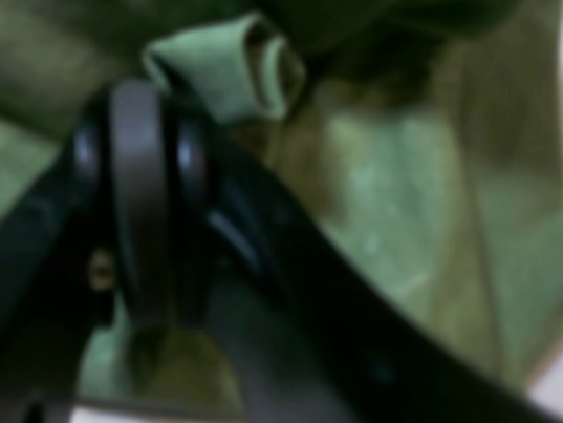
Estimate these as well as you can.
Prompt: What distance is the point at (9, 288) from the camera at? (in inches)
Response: 2.5 inches

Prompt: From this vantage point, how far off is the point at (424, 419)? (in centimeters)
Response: 5.7 centimeters

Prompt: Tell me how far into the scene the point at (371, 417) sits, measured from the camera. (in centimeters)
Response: 5.6 centimeters

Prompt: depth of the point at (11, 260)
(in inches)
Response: 2.7 inches

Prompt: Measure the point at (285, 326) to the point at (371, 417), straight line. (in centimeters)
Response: 1.7 centimeters

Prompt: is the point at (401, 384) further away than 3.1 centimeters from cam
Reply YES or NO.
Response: YES

